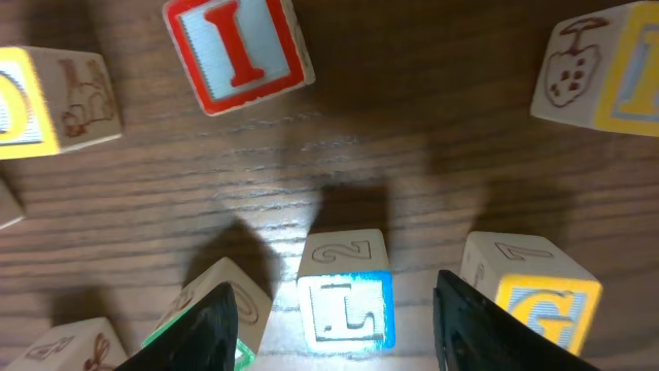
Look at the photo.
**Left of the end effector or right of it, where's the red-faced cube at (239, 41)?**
Easy: left.

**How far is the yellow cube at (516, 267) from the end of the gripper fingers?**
roughly 6.1 centimeters

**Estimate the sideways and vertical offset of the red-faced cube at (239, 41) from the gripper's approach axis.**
Go 2.2 centimeters to the left and 6.9 centimeters up.

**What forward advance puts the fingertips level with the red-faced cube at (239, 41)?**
About 2.0 centimeters.

